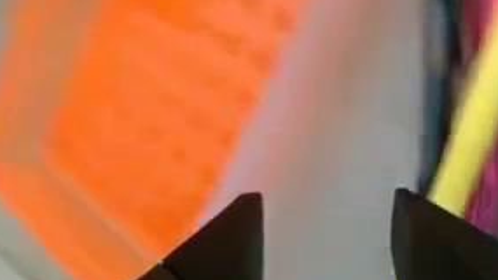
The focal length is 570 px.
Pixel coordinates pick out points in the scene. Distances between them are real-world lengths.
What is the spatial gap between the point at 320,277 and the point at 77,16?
0.166 metres

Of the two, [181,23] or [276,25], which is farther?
[181,23]

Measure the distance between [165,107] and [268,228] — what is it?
68mm

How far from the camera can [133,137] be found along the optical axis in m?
0.249

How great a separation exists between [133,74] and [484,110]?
0.156 metres

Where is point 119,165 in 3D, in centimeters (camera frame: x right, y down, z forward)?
(-5.7, 1.1, 25.3)

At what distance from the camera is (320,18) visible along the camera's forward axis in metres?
0.201

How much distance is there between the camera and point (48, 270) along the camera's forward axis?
0.281 m

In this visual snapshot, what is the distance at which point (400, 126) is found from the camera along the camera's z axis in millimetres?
184

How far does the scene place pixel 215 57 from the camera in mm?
226

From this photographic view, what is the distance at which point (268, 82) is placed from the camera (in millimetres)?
212

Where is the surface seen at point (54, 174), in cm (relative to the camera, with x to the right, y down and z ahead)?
(-9.3, 1.6, 27.6)

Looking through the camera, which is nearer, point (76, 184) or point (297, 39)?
point (297, 39)

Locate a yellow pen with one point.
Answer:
[480,132]

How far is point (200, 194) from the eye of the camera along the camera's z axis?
0.751 feet

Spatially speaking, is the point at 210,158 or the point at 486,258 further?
the point at 210,158

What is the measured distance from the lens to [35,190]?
285 mm

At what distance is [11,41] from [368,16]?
19.6cm
